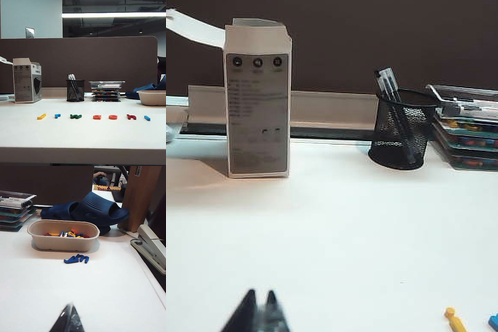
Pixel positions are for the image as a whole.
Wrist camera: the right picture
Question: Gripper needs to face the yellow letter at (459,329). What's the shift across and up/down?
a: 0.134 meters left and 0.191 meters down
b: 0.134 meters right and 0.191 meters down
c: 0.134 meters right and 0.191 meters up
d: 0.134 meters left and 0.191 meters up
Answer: b

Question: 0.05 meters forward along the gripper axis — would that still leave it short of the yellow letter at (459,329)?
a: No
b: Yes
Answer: b

